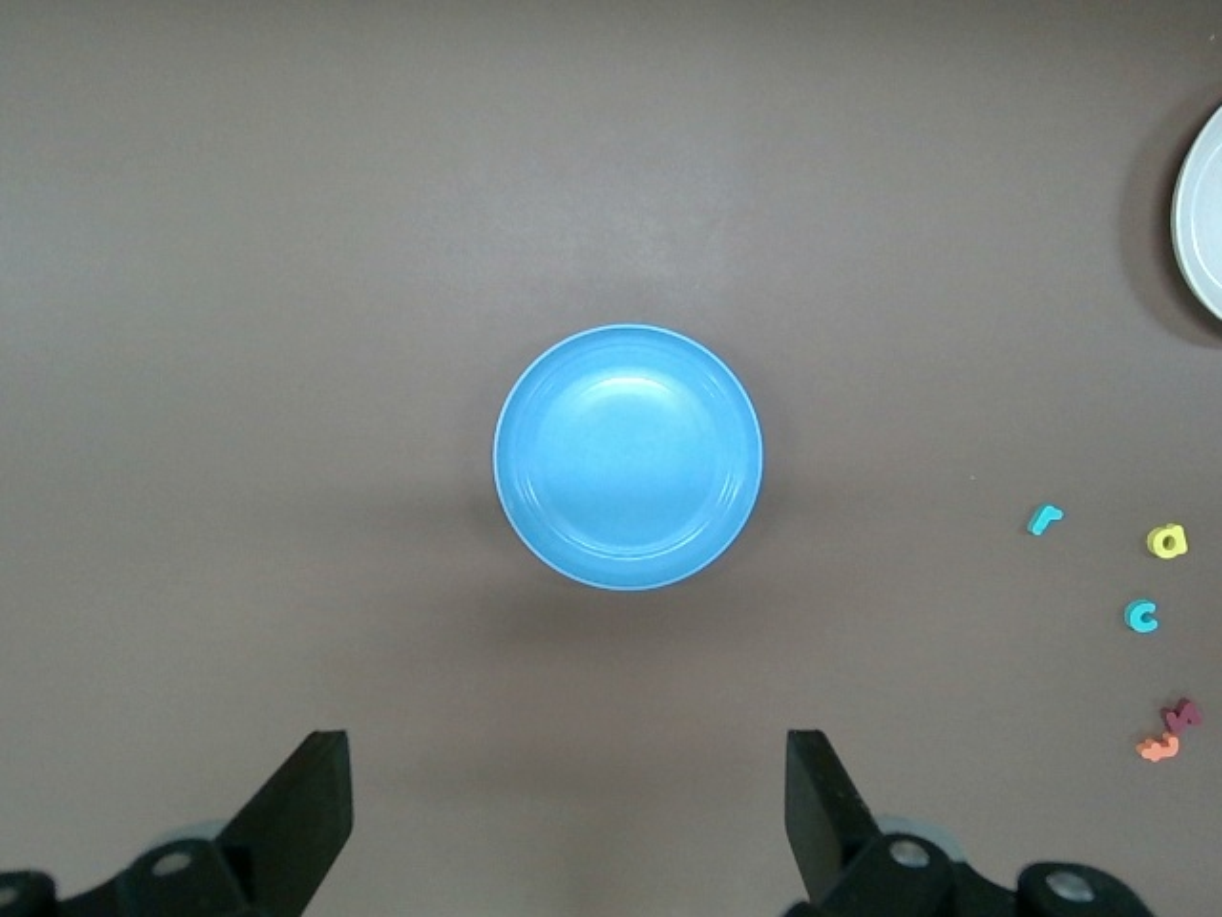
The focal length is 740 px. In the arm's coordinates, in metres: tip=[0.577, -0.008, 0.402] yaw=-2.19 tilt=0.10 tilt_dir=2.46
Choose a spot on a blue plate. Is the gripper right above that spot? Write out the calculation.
Blue plate: pixel (631, 444)
Where the gripper would land: (606, 451)
Gap right in the picture ≈ 0.020 m
Gap up in the picture ≈ 0.005 m
Picture right, in the arm's axes = (cos(yaw), sin(yaw)) = (cos(-2.19), sin(-2.19)) = (-0.580, -0.814)
Picture up, in the arm's axes = (-sin(yaw), cos(yaw)) = (0.814, -0.580)
Move = gap right · picture right + gap up · picture up = 0.020 · (-0.580, -0.814) + 0.005 · (0.814, -0.580) = (-0.008, -0.019) m
Target = tip + move = (0.577, -0.008) + (-0.008, -0.019) = (0.569, -0.027) m
Distance to move = √((-0.008)² + (-0.019)²) = 0.021 m
Lined up (within 0.02 m)? 0.021 ≥ 0.02, so no
